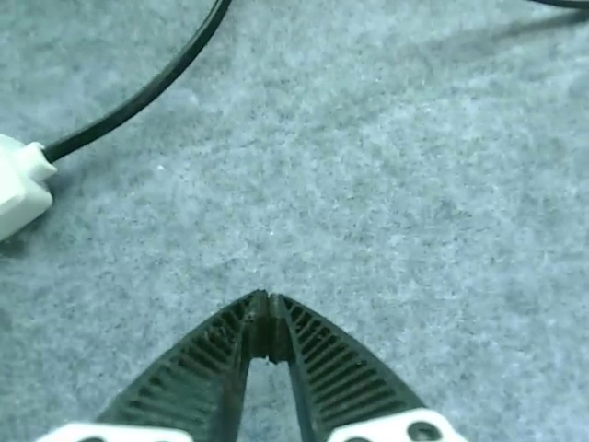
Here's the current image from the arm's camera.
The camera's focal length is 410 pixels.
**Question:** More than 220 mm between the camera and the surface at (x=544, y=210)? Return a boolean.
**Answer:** false

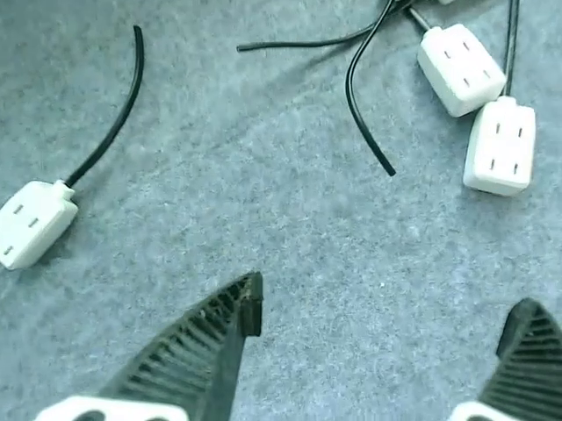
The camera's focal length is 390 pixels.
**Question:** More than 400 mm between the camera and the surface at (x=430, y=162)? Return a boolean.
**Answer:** false

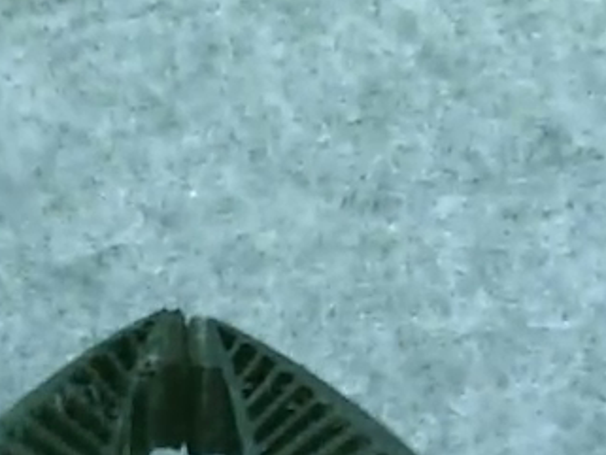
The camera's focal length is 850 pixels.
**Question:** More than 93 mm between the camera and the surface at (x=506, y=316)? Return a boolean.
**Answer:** true

